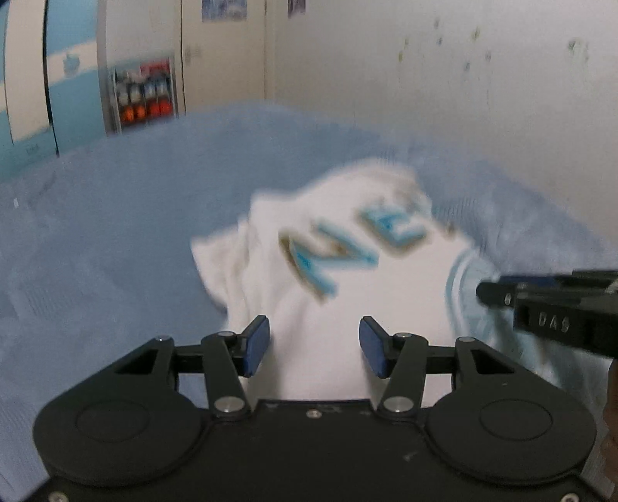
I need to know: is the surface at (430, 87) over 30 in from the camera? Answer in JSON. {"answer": true}
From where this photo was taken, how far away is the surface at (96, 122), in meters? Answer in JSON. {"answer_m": 1.322}
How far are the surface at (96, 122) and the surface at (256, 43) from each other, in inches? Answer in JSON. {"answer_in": 61.0}
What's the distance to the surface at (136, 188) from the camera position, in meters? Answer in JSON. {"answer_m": 0.517}
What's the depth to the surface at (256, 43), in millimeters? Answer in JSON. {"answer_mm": 2047}
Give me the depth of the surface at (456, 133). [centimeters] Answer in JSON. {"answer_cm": 118.9}
